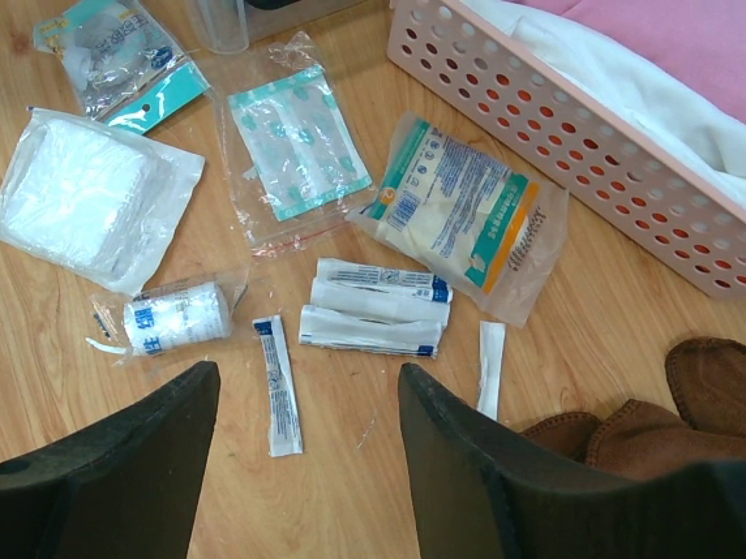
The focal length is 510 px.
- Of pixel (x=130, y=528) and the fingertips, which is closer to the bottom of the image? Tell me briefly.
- Pixel (x=130, y=528) is closer to the bottom edge than the fingertips.
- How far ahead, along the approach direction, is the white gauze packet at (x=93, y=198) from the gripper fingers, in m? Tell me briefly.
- The white gauze packet at (x=93, y=198): 0.162m.
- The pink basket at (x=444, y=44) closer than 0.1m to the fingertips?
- no
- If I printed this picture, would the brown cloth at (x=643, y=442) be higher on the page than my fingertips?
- No.
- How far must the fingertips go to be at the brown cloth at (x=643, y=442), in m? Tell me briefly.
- Looks like 0.234m.
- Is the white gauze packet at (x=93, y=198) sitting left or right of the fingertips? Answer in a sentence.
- That's left.
